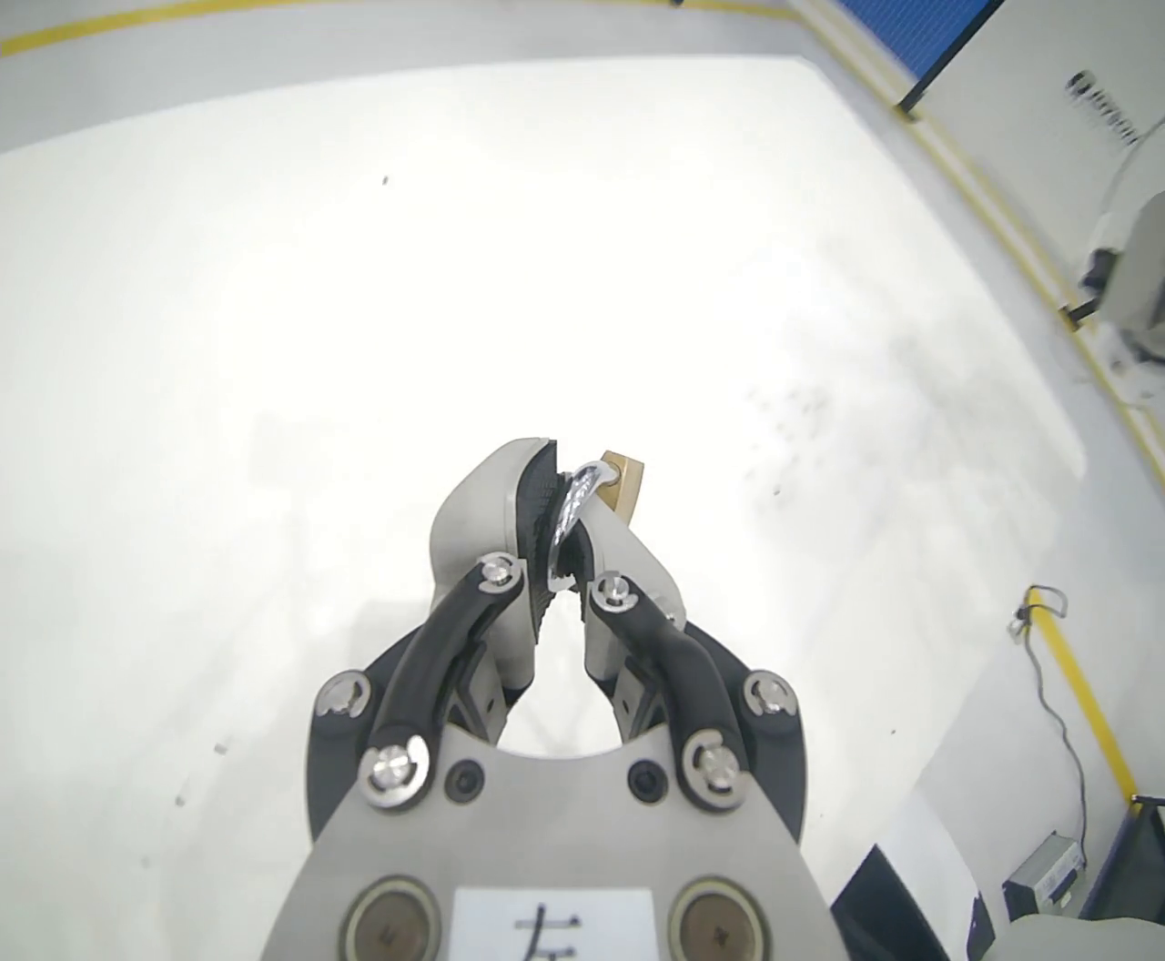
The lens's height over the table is 223 millimeters.
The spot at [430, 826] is 156 millimeters above the table.
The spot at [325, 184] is 0 millimeters above the table.
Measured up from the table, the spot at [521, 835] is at 161 millimeters.
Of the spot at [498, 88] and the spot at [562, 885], the spot at [498, 88] is lower.
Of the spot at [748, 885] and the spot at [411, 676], the spot at [748, 885] is higher.
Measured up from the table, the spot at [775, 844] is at 170 millimeters.
